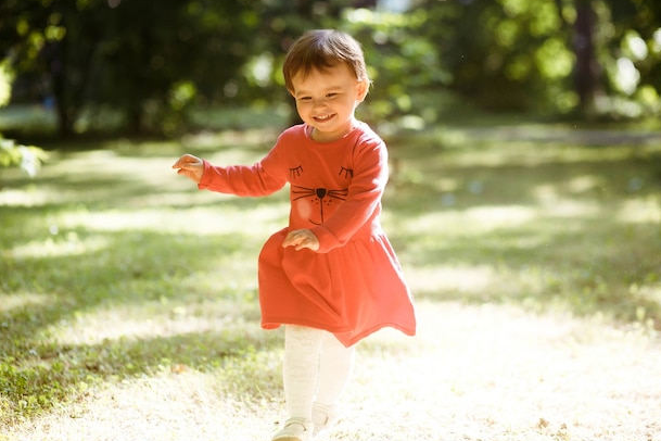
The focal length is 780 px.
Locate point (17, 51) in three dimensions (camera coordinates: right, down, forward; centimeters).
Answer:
(-464, -250, 1155)

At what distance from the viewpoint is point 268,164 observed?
119 inches

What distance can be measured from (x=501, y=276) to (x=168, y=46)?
12436 millimetres

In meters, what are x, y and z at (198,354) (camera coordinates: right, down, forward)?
(-0.66, 0.67, 3.89)

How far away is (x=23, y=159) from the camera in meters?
4.90

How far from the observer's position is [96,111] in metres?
16.6

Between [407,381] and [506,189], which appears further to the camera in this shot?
[506,189]

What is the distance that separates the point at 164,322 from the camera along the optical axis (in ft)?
14.6

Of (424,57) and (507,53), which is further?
(507,53)

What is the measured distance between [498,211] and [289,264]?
240 inches

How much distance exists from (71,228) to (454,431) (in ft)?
16.4

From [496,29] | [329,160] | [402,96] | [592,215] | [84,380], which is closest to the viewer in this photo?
[329,160]

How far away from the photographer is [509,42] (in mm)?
27788

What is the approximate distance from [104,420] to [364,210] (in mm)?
1354

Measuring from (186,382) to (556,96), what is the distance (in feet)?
90.4

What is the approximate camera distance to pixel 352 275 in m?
2.88

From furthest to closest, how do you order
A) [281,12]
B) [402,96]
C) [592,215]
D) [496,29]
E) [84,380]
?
1. [496,29]
2. [281,12]
3. [402,96]
4. [592,215]
5. [84,380]

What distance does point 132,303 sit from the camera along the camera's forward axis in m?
4.79

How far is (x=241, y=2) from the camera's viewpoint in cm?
1371

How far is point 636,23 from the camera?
11419 millimetres

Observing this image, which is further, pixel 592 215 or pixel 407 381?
pixel 592 215

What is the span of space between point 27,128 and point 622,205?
13.1m

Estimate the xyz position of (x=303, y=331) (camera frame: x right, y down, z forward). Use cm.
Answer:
(-10, 41, 287)
